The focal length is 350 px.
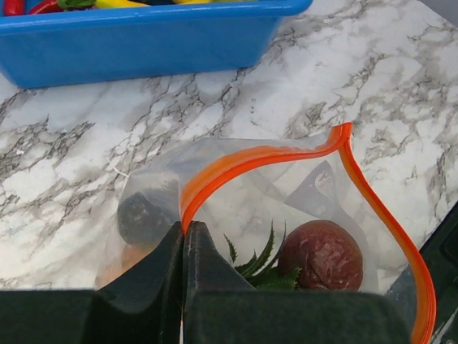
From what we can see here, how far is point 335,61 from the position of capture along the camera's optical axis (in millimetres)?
531

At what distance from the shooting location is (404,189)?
0.456 m

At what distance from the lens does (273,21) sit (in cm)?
41.3

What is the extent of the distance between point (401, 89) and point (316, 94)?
133 millimetres

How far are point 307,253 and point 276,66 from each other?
13.62 inches

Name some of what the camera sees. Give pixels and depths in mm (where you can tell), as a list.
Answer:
- dark red-brown round fruit (321,254): 227 mm
- orange zipper strip (246,160)

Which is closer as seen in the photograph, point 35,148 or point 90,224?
point 90,224

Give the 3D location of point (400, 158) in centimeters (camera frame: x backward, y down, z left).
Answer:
(-47.6, -1.8, -22.3)

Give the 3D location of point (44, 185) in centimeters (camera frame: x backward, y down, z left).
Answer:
(-38.2, 1.5, 20.8)

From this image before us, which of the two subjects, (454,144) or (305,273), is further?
(454,144)

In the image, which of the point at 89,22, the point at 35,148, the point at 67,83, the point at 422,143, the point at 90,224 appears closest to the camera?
the point at 89,22

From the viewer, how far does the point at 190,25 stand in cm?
38.1

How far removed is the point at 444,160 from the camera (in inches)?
19.11

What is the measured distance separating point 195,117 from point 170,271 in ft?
1.227

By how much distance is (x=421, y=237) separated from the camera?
1.411 feet

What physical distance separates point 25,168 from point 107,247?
0.459 feet

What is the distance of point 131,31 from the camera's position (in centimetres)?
36.8

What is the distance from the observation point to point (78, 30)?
1.139 ft
